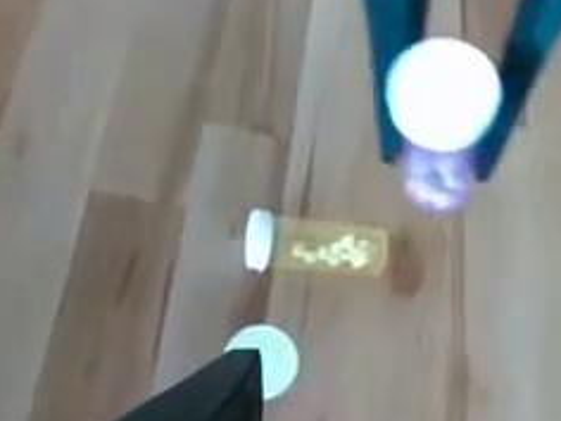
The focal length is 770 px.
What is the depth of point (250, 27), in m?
0.412
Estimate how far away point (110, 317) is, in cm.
33.2
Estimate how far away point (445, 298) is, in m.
0.387
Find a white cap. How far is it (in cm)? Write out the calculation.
Pixel: (445, 79)
Edges: (386, 96), (500, 96)
Size in the image = 500 - 386 = 114 px
Real size: about 2.8 cm
Depth = focal length * real size / size in the image = 770 * 2.8 / 114 = 18.9 cm
